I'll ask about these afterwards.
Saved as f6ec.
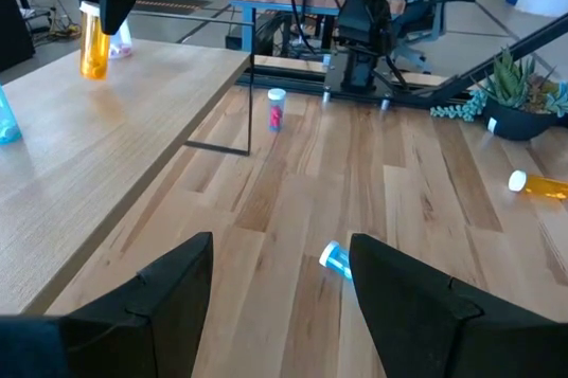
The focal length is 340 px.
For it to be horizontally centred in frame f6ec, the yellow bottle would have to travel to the right.
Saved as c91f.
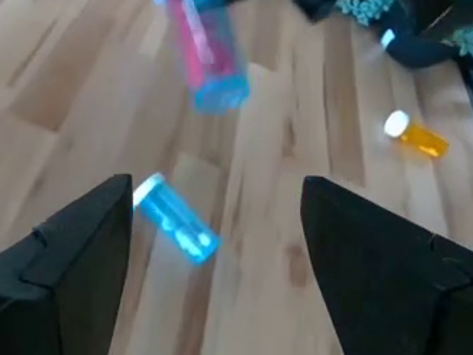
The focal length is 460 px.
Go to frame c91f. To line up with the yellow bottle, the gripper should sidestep right.
